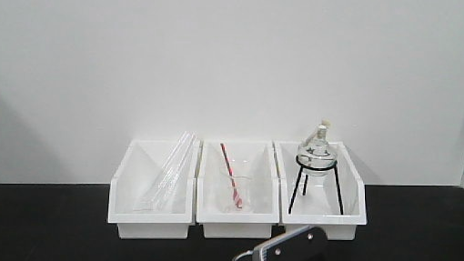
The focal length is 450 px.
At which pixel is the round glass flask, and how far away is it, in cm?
(315, 153), 89.8 cm
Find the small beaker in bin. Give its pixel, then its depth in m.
(227, 203), 0.969 m
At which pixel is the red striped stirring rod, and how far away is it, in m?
(238, 201), 0.960 m
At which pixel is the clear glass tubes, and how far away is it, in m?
(172, 174), 1.003 m
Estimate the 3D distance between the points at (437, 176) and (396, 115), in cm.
19.2
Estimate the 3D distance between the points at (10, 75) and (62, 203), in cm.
29.4
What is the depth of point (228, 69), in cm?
94.3
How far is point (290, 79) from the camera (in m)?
0.950
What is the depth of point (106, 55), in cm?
93.5
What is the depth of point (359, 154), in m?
1.017
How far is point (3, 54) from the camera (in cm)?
93.7
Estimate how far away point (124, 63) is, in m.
0.938
